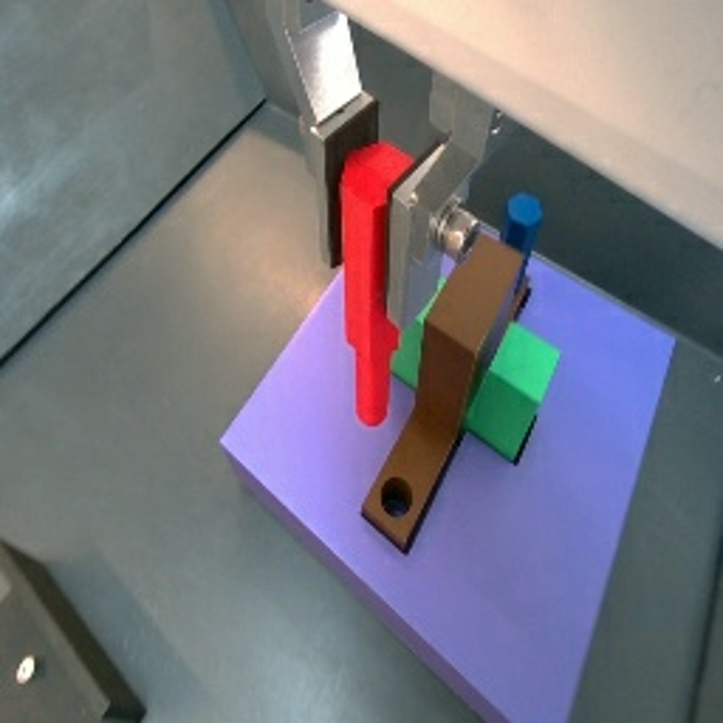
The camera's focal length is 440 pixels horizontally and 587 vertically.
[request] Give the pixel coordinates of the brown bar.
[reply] (461, 374)
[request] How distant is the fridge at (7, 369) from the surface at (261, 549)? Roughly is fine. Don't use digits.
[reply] not visible
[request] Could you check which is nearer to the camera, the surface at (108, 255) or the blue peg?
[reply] the blue peg
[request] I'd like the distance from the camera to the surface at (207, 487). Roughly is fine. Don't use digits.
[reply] thirty-four centimetres
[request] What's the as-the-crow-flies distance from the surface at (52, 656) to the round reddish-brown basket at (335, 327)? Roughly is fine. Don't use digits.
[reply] not in the image
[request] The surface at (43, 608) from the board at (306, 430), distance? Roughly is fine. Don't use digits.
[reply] seventeen centimetres
